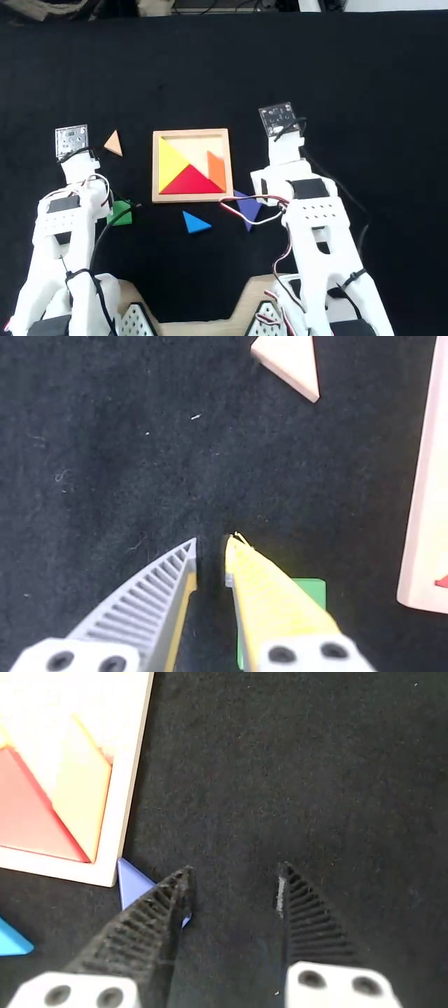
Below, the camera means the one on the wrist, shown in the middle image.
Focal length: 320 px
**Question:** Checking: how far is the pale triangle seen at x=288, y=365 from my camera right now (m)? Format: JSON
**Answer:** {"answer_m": 0.129}

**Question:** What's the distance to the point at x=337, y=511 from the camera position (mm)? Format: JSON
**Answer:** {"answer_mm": 136}

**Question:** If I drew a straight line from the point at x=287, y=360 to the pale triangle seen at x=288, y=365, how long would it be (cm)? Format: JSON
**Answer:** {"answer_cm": 0.2}

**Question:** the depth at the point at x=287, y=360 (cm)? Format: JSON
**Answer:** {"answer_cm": 12.9}

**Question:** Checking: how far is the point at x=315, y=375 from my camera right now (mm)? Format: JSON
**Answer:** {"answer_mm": 130}

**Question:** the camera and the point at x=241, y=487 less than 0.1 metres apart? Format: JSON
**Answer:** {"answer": false}

